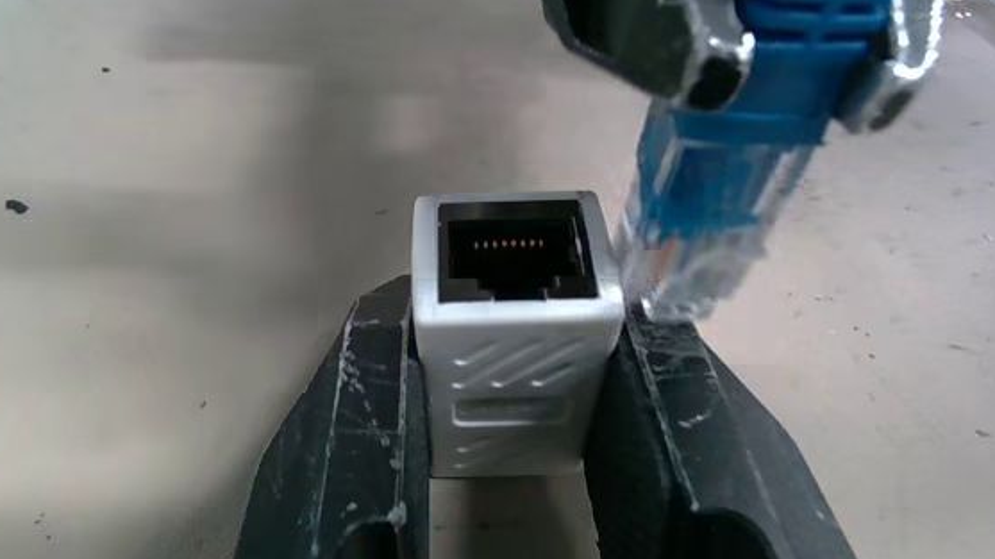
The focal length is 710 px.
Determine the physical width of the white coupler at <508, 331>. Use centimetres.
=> 2.1 cm
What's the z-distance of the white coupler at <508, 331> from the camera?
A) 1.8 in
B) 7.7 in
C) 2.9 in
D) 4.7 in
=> C) 2.9 in
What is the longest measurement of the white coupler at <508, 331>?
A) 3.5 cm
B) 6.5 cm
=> A) 3.5 cm
